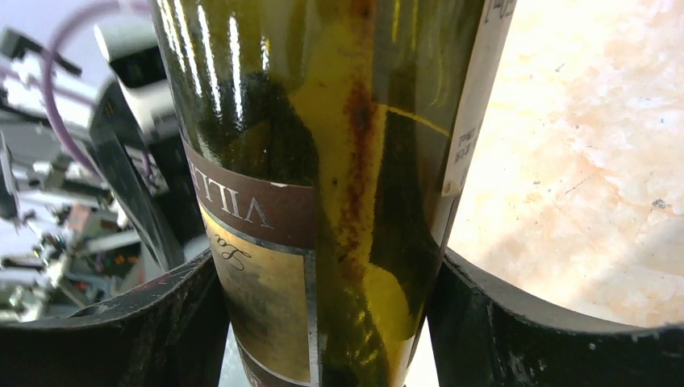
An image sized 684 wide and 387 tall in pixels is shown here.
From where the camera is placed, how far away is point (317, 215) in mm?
69

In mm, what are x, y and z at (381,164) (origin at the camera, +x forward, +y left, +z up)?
(65, -7, 6)

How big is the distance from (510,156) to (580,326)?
31.1cm

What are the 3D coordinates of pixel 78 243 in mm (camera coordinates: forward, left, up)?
(2900, 2219, -397)

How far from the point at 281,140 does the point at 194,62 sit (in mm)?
20

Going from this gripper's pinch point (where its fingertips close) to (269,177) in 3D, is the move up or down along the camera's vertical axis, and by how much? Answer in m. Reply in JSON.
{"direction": "up", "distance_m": 0.024}

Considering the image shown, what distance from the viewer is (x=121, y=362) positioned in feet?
0.200

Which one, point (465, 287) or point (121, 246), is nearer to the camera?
point (465, 287)

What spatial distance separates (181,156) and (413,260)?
0.782 feet

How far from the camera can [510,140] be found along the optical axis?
0.345 meters

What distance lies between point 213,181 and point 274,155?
0.72 inches

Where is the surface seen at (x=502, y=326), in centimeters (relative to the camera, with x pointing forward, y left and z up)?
(7.3, -3.4, -2.7)

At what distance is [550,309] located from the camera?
0.075 meters

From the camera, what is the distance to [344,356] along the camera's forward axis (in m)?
0.094

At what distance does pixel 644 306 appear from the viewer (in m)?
0.236

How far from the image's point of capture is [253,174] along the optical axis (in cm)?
6.7

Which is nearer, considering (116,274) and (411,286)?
(411,286)

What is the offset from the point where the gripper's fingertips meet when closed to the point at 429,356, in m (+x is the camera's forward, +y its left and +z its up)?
(0.189, -0.089, -0.136)

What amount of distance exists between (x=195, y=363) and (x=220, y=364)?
0.022 m

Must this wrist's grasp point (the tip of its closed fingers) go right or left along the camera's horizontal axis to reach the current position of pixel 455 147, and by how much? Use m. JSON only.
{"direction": "right", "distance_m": 0.027}

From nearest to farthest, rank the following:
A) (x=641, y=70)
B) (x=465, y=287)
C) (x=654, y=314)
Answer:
1. (x=465, y=287)
2. (x=654, y=314)
3. (x=641, y=70)

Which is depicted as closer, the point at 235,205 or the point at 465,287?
the point at 235,205

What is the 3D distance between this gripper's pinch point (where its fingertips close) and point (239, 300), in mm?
60

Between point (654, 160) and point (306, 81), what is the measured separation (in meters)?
0.311

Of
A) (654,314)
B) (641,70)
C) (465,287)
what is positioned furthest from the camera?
(641,70)

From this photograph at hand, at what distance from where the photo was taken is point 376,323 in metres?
0.089

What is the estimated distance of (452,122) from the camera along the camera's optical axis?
67 millimetres
